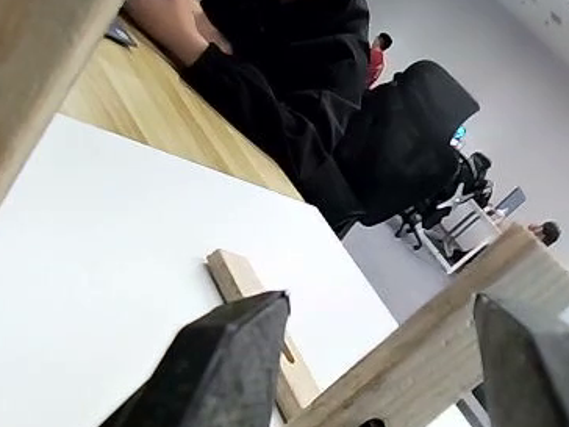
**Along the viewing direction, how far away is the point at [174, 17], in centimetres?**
80.8 centimetres or so.

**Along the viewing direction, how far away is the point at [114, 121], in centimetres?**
52.7 centimetres or so.

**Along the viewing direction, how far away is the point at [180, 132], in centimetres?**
63.5 centimetres or so.

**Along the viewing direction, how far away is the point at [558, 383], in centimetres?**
5.7 centimetres or so.

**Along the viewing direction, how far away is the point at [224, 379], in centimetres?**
6.8 centimetres or so.

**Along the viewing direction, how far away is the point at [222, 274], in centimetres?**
43.3 centimetres or so.

